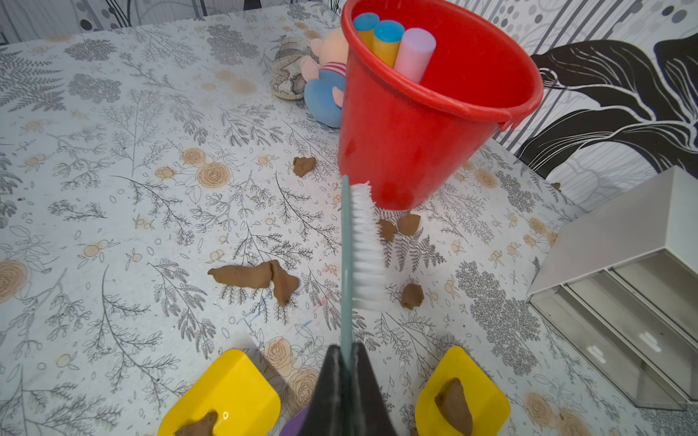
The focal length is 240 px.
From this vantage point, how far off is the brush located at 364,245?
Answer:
118 mm
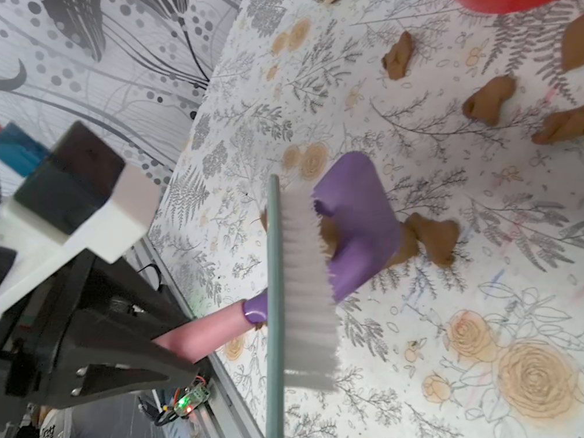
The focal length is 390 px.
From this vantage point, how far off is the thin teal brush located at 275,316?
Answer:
105 mm
